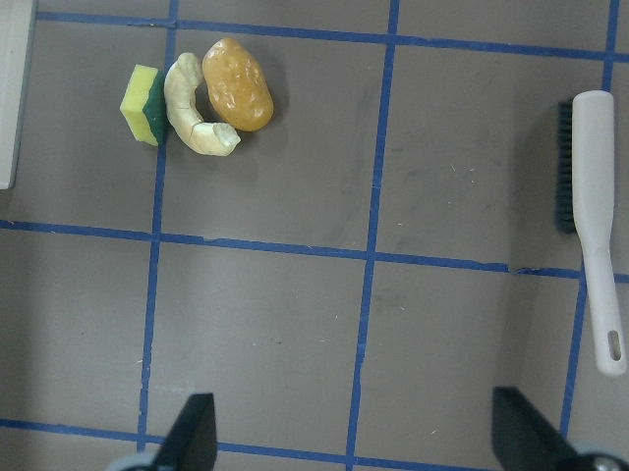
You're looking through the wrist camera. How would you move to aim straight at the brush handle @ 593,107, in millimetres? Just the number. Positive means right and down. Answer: (255, -155)
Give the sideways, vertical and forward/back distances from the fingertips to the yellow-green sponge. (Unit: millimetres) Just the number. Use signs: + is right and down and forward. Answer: (-188, -156, 311)
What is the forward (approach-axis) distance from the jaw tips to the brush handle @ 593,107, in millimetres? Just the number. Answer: 304
